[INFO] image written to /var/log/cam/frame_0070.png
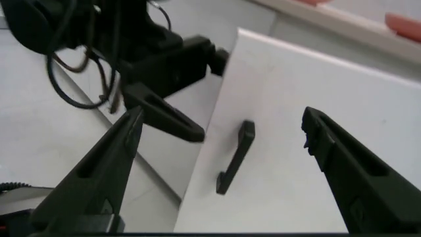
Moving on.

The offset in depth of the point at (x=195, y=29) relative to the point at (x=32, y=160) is -368 mm.
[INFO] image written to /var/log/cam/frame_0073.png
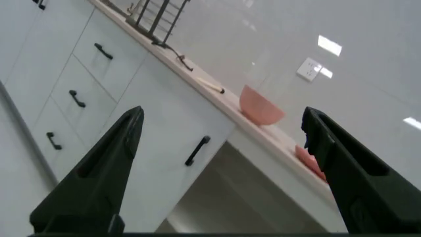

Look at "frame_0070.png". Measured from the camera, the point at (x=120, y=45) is 195 mm away.
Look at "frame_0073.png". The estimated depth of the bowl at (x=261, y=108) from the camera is 560 mm.
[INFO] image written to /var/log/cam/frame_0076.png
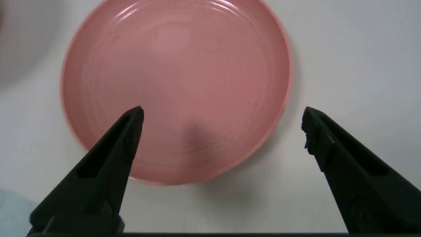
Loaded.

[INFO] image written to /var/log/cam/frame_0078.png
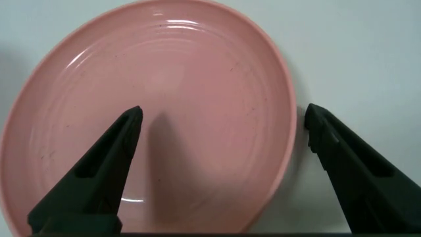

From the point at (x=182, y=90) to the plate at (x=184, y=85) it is 4 mm.
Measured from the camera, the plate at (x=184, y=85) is 135 mm away.
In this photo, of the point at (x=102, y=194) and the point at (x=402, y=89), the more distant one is the point at (x=402, y=89).
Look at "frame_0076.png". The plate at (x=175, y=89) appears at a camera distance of 177 mm.
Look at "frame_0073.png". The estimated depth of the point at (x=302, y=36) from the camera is 1050 mm.
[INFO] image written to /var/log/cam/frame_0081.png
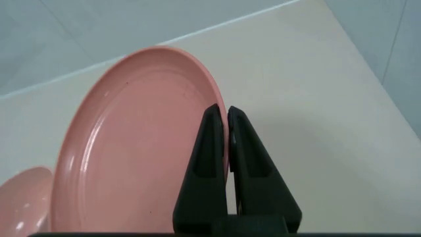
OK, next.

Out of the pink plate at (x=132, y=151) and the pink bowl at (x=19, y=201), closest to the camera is the pink plate.
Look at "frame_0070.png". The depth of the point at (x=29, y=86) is 1168 mm.
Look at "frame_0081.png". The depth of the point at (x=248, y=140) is 94 mm.
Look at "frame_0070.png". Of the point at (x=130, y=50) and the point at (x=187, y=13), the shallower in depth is the point at (x=130, y=50).
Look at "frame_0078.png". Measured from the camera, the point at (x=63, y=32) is 164 mm away.
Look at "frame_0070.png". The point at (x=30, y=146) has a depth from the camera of 898 mm.
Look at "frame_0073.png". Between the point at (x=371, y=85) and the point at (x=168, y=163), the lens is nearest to the point at (x=168, y=163).
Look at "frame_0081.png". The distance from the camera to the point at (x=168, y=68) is 161 mm.
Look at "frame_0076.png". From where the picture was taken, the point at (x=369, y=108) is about 154 mm away.
